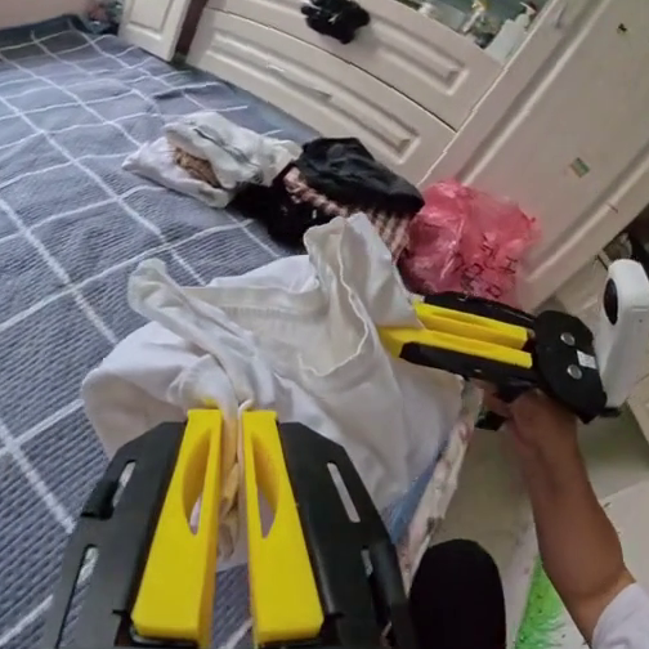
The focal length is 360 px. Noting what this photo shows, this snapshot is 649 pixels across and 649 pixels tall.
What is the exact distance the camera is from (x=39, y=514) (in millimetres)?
265

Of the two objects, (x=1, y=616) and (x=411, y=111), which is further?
(x=411, y=111)

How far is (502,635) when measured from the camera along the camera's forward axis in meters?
0.427

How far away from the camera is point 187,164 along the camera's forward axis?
30.30 inches

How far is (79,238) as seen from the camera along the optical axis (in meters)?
0.540

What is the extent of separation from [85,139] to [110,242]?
1.386 feet

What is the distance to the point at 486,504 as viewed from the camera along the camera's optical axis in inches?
59.10

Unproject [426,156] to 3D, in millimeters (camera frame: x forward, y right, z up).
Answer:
(1091, 334, 525)

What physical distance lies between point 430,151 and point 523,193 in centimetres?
29.9

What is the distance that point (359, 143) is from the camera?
0.971 metres

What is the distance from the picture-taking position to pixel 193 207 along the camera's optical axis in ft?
2.425

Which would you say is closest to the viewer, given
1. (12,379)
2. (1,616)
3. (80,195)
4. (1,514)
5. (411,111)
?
(1,616)

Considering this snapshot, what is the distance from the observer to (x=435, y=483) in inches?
25.26

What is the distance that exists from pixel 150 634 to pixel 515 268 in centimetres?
108.8

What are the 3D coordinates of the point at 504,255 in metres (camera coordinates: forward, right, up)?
(0.943, 0.486, 0.198)

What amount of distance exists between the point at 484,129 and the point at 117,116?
3.411 ft

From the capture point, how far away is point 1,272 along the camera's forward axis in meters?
0.426

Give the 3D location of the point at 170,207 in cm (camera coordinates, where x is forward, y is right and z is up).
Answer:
(70.4, -30.6, 25.7)

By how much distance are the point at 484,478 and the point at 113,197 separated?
1816 millimetres

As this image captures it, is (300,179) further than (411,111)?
No

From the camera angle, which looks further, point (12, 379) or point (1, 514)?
point (12, 379)

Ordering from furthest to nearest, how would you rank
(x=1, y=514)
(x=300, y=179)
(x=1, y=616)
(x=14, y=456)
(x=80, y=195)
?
(x=300, y=179)
(x=80, y=195)
(x=14, y=456)
(x=1, y=514)
(x=1, y=616)

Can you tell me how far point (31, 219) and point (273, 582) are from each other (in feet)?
2.405
